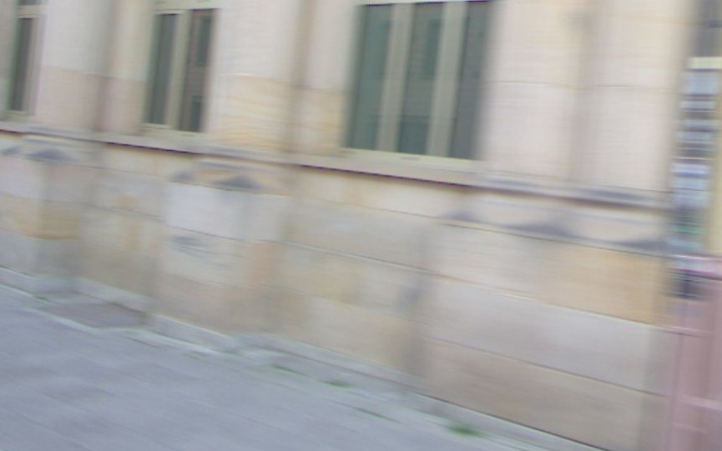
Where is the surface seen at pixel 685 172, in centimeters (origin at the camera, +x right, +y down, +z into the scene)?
(172, -28, 418)

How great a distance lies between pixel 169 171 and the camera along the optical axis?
26.8 feet

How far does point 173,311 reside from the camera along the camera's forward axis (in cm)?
712

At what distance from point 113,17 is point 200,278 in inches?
138

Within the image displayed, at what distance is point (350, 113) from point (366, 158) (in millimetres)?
464

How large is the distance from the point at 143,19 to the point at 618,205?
19.7ft

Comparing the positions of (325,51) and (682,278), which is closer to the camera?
(682,278)

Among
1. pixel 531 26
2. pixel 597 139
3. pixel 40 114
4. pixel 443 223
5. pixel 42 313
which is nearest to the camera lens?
pixel 597 139

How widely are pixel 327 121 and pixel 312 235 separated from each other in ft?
3.10

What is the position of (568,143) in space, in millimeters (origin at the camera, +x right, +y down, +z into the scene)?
(1257, -483, 4901)

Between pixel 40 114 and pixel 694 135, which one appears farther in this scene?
pixel 40 114

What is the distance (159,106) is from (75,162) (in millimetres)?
989

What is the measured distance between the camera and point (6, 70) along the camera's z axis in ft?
35.8

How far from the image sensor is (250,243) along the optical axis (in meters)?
6.71

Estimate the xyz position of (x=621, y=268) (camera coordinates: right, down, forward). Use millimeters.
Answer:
(1422, 226, 4362)

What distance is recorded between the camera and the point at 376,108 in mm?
6795

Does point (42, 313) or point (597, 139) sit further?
point (42, 313)

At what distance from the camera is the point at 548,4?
4864 mm

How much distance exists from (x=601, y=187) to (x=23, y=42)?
340 inches

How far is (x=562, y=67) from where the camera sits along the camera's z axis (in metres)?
4.84

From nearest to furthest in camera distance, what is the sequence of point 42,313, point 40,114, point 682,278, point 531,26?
point 682,278 → point 531,26 → point 42,313 → point 40,114

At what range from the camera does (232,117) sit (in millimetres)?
6900

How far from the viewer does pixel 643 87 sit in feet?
14.3
